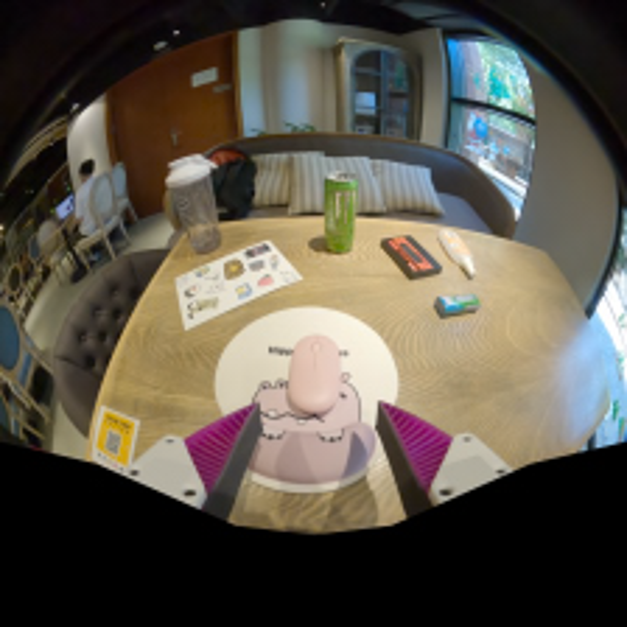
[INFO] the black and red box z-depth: 17.2 in
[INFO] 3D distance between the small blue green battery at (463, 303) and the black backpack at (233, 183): 46.6 in
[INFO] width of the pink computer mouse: 2.2 in
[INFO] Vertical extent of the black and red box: 0.6 in
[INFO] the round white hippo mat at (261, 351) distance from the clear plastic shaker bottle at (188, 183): 12.9 in
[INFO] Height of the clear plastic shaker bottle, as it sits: 8.0 in
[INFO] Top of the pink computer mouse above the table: 0.8 in
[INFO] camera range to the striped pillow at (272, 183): 45.2 in
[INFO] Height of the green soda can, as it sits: 5.8 in
